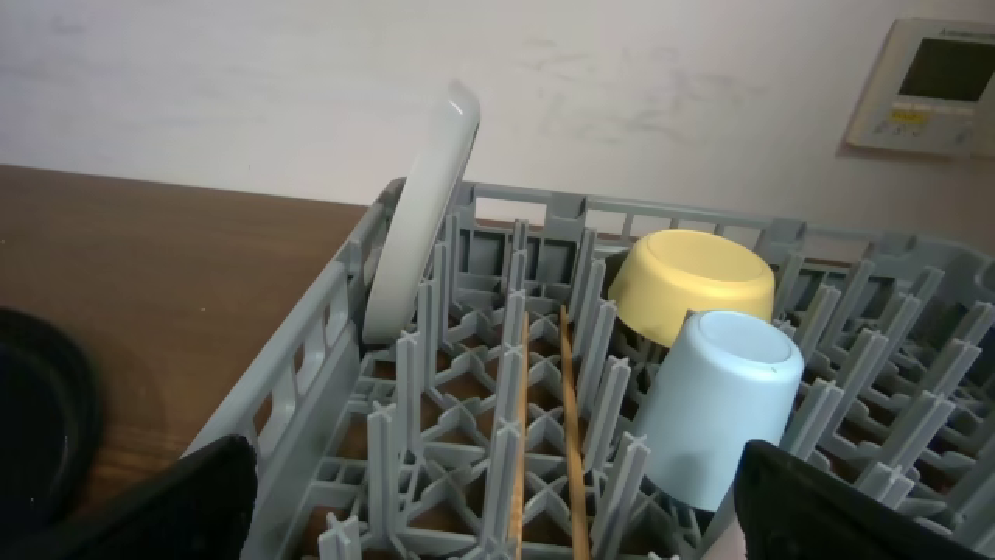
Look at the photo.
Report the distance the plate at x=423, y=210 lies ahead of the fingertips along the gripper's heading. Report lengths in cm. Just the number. 18
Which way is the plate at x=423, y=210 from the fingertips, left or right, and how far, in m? 0.04 left
